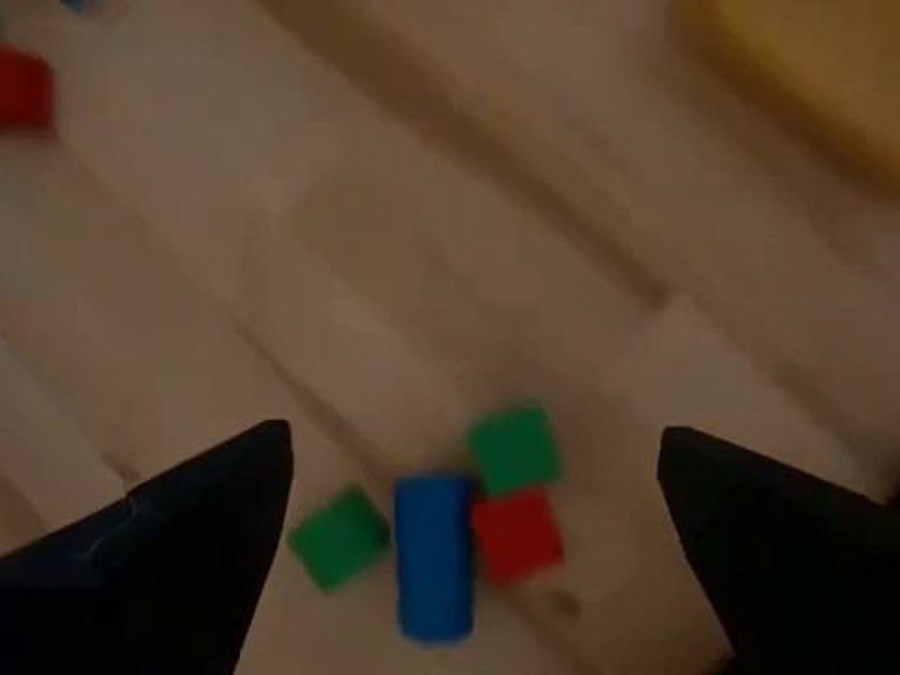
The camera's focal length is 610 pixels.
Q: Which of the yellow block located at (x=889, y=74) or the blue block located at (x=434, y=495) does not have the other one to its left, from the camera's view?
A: the blue block
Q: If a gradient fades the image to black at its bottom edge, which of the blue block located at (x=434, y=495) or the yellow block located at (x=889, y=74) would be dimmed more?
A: the blue block
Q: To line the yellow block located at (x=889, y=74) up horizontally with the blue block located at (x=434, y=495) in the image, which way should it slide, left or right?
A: left
